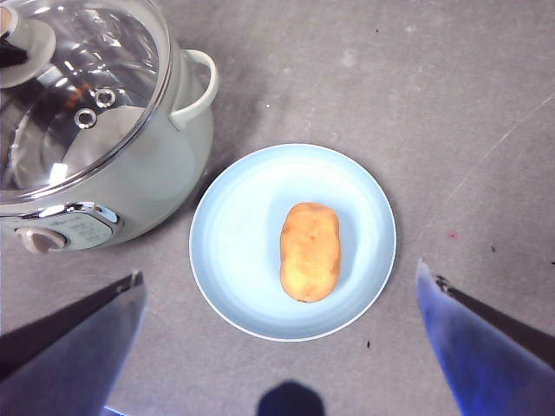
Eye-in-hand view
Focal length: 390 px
Can you estimate how long the potato is in mm? -> 89mm.
Work out whether the potato or the plate is the more distant one. -> The plate.
Give your best guess for how wide the potato is. Give it in mm. -> 53mm.
